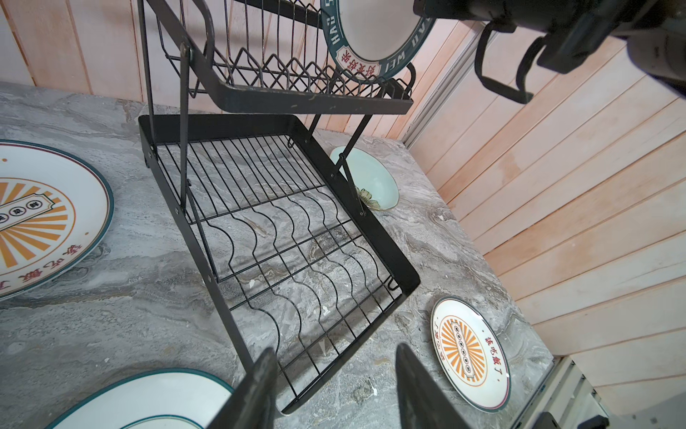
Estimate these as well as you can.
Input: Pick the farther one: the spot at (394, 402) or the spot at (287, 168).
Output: The spot at (287, 168), I'd say.
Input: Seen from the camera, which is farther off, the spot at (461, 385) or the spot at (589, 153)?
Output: Looks like the spot at (589, 153).
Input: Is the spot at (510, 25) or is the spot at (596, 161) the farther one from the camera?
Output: The spot at (596, 161) is the more distant one.
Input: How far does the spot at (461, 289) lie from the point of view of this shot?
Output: 550 millimeters, roughly.
